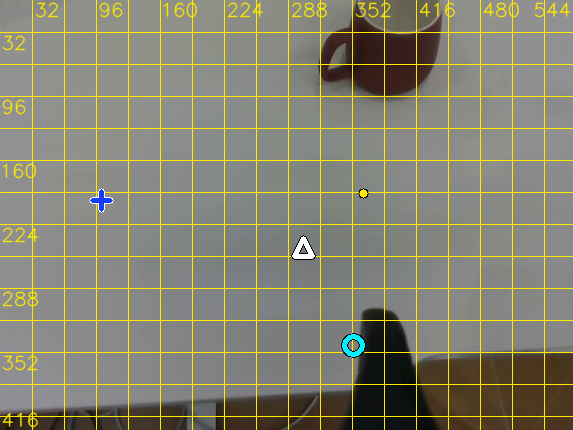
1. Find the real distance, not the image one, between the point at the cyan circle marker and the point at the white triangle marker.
About 0.099 metres
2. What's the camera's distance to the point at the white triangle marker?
About 0.504 metres
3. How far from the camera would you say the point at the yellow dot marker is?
About 0.527 metres
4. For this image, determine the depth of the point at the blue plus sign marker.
About 0.530 metres
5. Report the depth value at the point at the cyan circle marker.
About 0.464 metres
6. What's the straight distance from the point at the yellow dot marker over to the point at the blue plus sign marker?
About 0.252 metres
